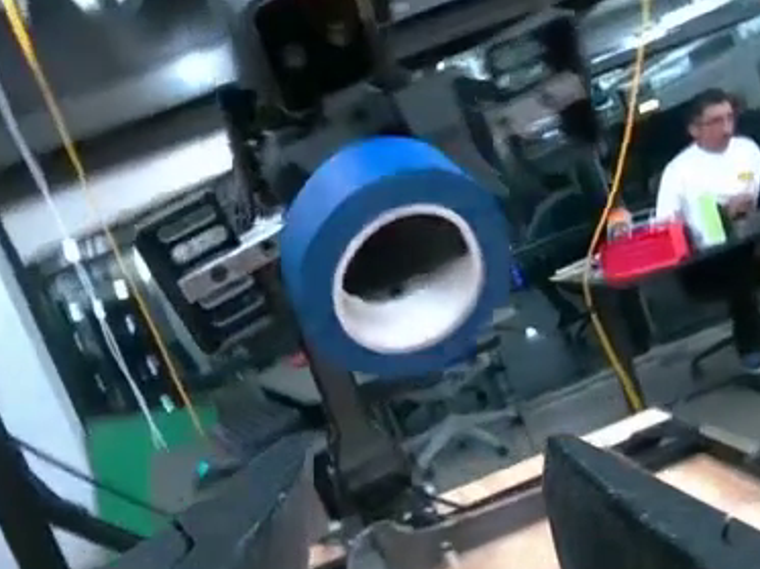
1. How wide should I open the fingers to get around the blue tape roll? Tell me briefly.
Approximately 0.064m.
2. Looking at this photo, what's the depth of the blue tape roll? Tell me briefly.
Roughly 0.161m.
